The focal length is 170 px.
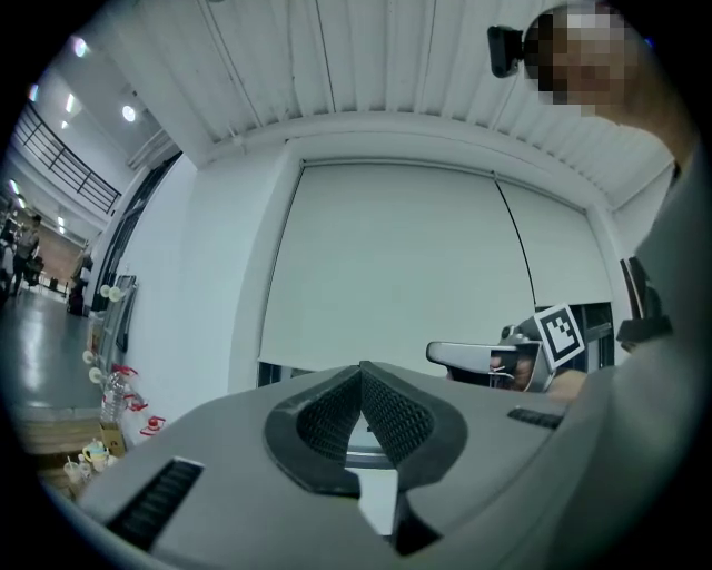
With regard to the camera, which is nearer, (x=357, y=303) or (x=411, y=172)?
(x=357, y=303)

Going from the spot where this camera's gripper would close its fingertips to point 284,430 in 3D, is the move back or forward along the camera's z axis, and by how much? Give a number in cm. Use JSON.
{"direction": "back", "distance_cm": 6.8}

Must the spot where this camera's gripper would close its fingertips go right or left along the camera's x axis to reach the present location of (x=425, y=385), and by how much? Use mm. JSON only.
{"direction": "right", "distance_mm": 24}

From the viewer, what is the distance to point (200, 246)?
816 mm

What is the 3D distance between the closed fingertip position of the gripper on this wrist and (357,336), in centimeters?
71.9

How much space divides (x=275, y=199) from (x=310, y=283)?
57.0 cm

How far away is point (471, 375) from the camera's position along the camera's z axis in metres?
0.16

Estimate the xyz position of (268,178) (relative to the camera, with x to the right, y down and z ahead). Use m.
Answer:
(-0.568, -0.675, 0.921)

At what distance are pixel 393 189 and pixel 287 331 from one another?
1.11 metres

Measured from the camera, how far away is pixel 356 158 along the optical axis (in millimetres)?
1134

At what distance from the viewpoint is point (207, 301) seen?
27.66 inches

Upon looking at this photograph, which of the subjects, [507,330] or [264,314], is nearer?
[507,330]

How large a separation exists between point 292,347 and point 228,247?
2.124 ft

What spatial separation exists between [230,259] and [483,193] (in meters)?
1.74

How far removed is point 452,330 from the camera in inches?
30.00

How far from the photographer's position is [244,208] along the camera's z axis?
86.1cm

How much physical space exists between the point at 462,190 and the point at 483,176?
0.35 metres

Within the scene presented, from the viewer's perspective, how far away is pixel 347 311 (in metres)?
0.84

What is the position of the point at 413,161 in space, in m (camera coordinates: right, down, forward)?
(0.442, -0.924, 1.091)

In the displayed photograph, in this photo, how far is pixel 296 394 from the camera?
62 millimetres

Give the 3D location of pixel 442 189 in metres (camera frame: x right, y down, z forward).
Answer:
(0.614, -0.656, 1.027)

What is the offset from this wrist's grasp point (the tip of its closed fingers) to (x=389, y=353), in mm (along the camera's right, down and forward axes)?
(156, 291, 650)

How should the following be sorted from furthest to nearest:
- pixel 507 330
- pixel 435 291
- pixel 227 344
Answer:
pixel 435 291
pixel 227 344
pixel 507 330

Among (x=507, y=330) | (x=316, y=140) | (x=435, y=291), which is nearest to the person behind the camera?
(x=507, y=330)

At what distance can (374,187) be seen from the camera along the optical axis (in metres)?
1.07

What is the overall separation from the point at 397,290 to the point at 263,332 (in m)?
0.77
